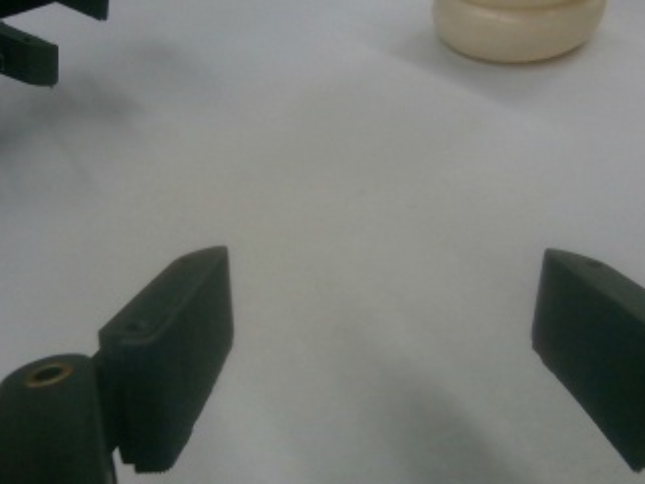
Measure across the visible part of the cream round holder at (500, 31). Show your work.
Real size: about 9.0 cm
Edges: (438, 31), (593, 31)
Size in pixels = 593 - 438 = 155 px
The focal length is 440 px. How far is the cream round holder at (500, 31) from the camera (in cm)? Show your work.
Depth = focal length * real size / size in pixels = 440 * 9.0 / 155 = 25.5 cm
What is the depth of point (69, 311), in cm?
18.4
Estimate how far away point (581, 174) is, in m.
0.202
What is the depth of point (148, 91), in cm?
29.5
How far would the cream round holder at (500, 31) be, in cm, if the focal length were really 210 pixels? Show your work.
Depth = focal length * real size / size in pixels = 210 * 9.0 / 155 = 12.2 cm
